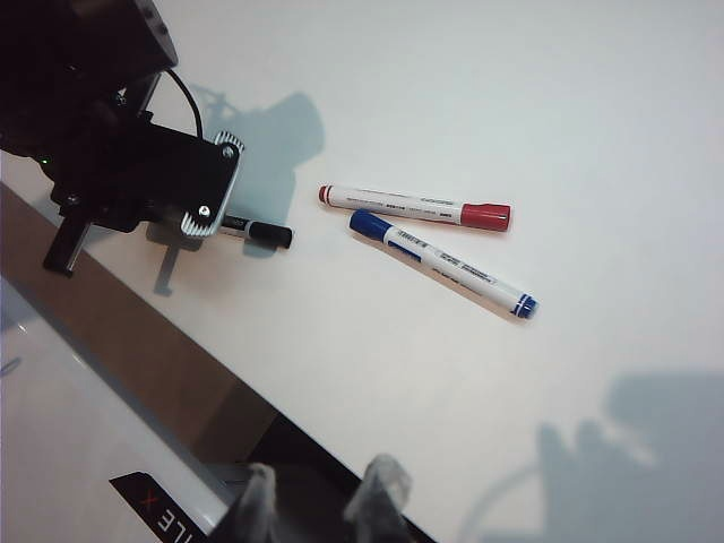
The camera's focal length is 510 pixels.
Operator: Find the depth of the point at <522, 179>. (Unit: inches) A rough figure will do.
Robot: About 14 inches
Operator: Looking at this photo, what's the depth of the point at <134, 188> in inches? A rough figure will do.
Robot: About 13 inches
Operator: Can you tell how far the point at <549, 479> is from the camera in inches? A rough figure will do.
Robot: About 12 inches
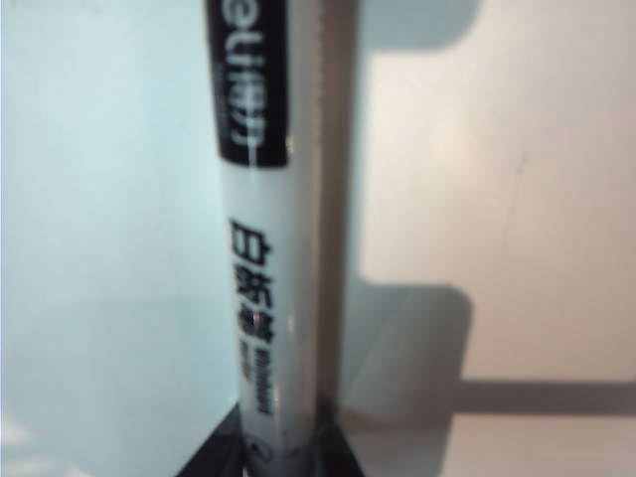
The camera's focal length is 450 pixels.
Operator: Find the depth of the point at <382, 378>. (Unit: inches) A rough figure will do.
Robot: About 4 inches
Operator: Looking at this photo, what's the depth of the point at <140, 237> in inches? A rough figure will do.
Robot: About 3 inches
Operator: Can you tell how far the point at <67, 94> is from the camera in inches? A rough figure will do.
Robot: About 3 inches
